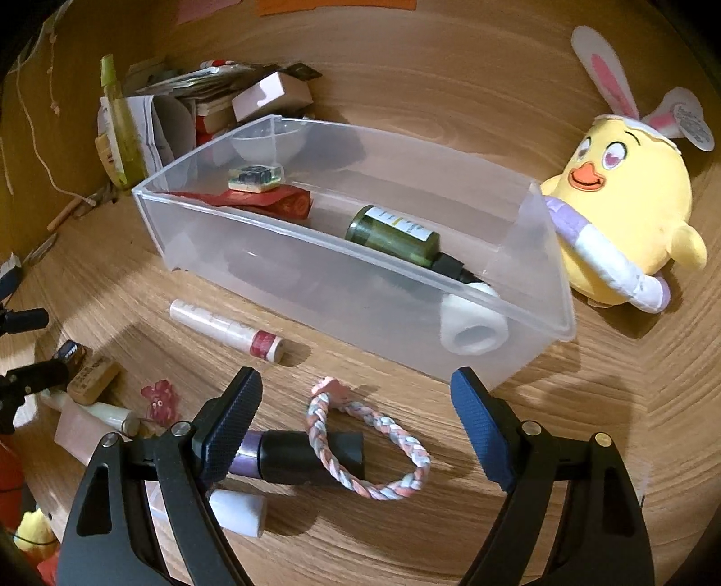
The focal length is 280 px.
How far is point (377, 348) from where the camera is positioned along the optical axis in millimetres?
151

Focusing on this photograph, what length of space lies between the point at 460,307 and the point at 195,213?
13.4cm

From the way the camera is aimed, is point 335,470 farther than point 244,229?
No

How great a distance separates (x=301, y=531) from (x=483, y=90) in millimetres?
385

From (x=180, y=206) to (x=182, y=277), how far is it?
81 millimetres

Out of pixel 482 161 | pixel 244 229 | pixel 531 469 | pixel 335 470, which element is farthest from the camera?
pixel 482 161

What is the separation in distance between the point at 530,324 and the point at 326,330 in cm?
10.8

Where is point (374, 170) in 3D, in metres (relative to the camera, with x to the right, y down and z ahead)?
(0.017, -0.116, 0.231)

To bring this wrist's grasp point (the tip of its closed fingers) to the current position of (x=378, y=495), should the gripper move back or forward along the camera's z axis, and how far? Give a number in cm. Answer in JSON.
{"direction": "back", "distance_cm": 5.0}

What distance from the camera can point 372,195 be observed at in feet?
0.830

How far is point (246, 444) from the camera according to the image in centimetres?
10.0

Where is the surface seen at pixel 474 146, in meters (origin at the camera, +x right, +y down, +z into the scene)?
(0.137, -0.175, 0.263)

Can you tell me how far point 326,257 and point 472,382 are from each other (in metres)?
0.075

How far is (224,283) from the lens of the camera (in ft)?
0.577

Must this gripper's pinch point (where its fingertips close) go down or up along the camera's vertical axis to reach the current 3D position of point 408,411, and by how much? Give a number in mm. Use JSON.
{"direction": "down", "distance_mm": 22}

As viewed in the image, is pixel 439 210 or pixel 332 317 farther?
pixel 439 210

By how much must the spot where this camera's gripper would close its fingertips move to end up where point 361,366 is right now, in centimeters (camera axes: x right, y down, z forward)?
(0.3, 0.1, 2.4)

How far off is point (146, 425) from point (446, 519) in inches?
6.61

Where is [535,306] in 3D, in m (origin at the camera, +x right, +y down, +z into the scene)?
(0.092, 0.004, 0.121)

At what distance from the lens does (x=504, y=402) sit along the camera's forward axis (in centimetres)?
8.1

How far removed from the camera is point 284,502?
10.2 centimetres

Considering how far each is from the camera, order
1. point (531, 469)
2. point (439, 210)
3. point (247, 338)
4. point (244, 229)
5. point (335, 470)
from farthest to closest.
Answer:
point (439, 210) → point (247, 338) → point (244, 229) → point (335, 470) → point (531, 469)

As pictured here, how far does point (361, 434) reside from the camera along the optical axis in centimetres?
10.8

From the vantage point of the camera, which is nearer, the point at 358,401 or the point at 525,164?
the point at 358,401

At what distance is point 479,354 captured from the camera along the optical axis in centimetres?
11.8

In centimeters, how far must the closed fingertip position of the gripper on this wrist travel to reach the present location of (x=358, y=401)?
1.8

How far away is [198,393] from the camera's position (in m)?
0.133
